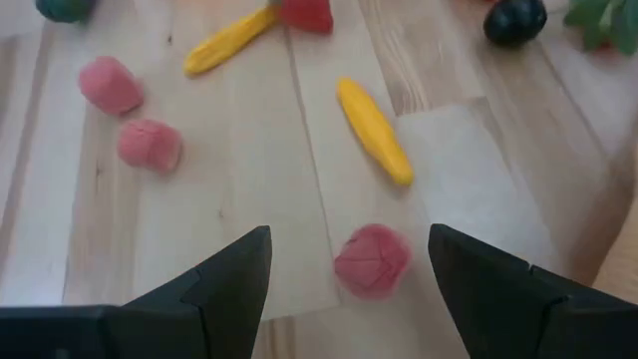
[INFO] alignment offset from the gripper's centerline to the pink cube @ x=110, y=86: 13 cm left, 4 cm up.
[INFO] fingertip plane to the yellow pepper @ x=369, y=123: 6 cm.
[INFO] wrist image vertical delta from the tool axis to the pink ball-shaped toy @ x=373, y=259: 1 cm down.
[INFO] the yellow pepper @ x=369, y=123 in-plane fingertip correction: 1 cm right, 3 cm up.
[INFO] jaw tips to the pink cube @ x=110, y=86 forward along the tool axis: 9 cm.
